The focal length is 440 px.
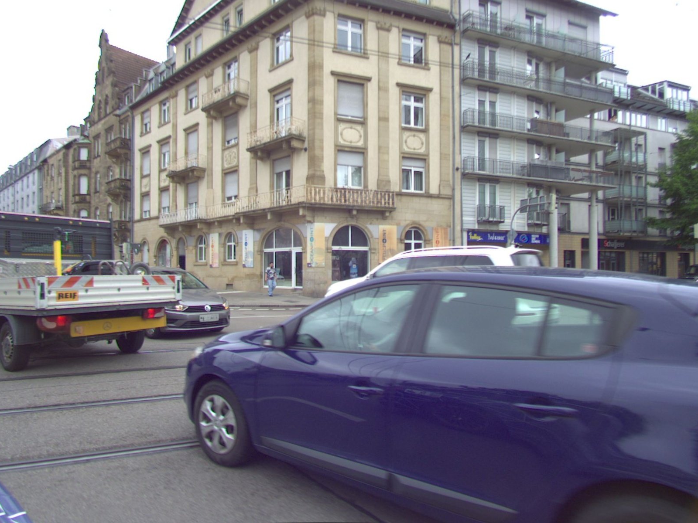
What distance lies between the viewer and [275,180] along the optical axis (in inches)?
975

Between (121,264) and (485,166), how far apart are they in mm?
23755

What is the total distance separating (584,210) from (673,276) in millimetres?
38516

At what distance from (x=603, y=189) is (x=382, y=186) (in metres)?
17.6

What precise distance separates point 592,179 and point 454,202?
40.8 ft

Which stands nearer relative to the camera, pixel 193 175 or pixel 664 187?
pixel 193 175

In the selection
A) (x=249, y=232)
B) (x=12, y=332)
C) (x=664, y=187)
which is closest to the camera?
(x=12, y=332)

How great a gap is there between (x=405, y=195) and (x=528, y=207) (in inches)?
278

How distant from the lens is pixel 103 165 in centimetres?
4212

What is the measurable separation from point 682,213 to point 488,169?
19.7 meters

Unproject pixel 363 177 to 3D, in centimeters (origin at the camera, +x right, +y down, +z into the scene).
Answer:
(77, -439, 2351)

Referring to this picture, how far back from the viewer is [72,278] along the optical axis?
548 cm

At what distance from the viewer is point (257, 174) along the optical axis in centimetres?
2549

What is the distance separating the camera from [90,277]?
569 centimetres

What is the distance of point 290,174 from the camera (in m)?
28.5

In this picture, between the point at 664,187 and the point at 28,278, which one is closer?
the point at 28,278

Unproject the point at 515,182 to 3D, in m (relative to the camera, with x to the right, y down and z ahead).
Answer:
(10.42, -4.80, 27.91)

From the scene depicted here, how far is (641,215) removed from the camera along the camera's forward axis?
129ft

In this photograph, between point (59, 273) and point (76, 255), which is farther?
point (76, 255)

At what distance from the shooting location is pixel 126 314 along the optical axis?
6.23m

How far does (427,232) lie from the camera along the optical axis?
24.9m

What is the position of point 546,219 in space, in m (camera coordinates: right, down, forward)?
(12.65, -2.66, 28.68)

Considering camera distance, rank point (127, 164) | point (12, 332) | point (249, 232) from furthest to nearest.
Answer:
point (127, 164) → point (249, 232) → point (12, 332)
